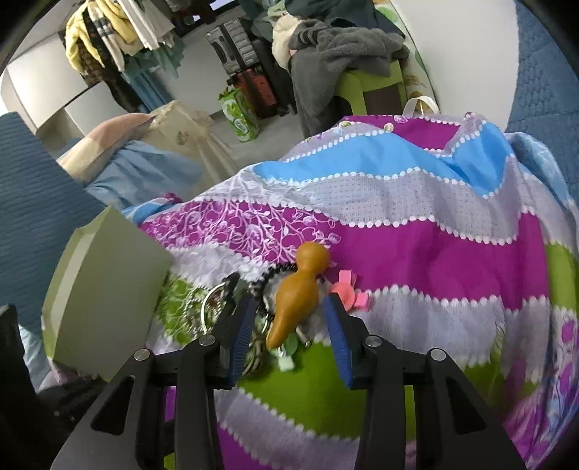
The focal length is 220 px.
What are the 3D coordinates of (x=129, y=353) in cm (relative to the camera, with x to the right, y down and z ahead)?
(-17.8, 12.6, 17.8)

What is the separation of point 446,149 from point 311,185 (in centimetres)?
17.2

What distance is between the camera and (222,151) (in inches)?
33.39

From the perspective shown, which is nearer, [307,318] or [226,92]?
[307,318]

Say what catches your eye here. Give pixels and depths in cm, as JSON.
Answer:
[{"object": "green chair", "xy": [362, 83], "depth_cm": 43.2}, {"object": "green bag", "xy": [241, 116], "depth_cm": 121.3}, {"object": "orange gourd-shaped pendant", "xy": [300, 289], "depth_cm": 15.5}]

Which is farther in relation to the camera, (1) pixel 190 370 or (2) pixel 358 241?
(2) pixel 358 241

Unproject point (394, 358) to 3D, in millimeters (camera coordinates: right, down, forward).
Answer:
(38, 41, 64)

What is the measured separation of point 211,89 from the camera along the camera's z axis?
182.3cm

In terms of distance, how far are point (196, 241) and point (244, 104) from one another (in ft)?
4.378

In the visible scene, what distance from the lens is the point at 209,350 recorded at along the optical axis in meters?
0.072

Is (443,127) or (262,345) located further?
(443,127)

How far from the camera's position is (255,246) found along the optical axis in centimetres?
22.6

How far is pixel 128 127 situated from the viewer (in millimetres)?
437

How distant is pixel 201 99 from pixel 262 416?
2633 millimetres

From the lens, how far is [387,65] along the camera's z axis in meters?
0.371

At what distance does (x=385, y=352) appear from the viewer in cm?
6.8

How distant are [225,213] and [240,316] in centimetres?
18.0

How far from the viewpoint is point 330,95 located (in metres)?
0.470
